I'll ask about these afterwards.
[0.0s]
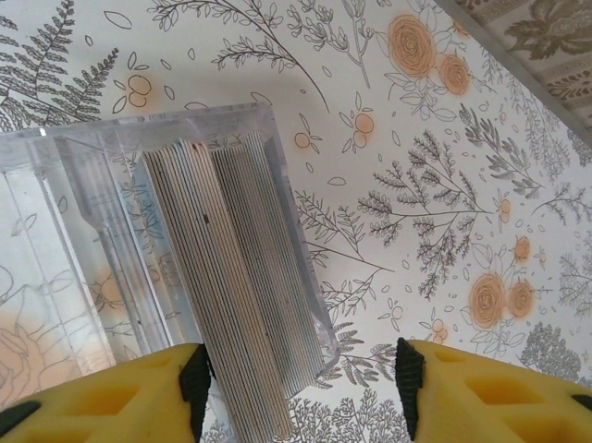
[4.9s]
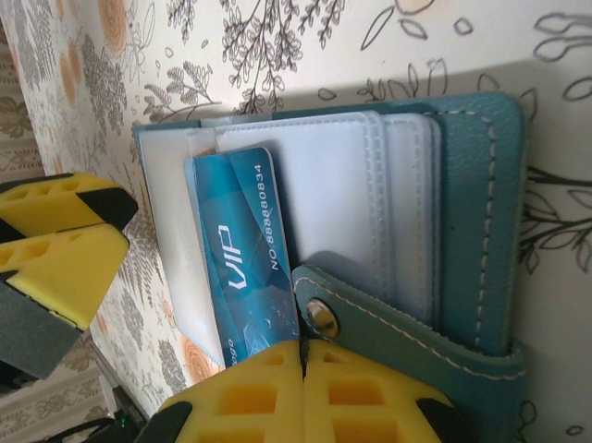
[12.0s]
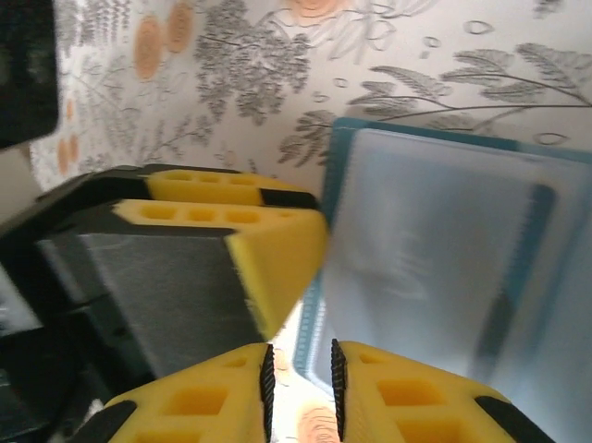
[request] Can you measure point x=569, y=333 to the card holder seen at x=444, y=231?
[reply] 3.7 centimeters.
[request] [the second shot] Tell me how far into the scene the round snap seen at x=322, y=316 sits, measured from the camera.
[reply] 8.5 centimeters.
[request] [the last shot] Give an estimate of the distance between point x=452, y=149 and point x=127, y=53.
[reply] 24.9 centimeters.
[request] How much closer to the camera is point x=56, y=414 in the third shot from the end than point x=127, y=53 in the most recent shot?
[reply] 19.6 centimeters.
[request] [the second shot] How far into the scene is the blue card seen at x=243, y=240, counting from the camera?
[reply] 10.1 centimeters.
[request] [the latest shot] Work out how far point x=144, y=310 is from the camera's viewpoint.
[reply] 9.2 centimeters.
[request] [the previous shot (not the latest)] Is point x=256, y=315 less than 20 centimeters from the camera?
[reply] Yes.
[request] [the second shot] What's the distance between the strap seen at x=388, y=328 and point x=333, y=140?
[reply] 3.9 centimeters.
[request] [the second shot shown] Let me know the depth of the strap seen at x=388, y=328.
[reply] 7.1 centimeters.
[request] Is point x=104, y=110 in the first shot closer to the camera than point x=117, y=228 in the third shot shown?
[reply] No.
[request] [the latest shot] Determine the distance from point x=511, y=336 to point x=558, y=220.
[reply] 3.1 centimeters.
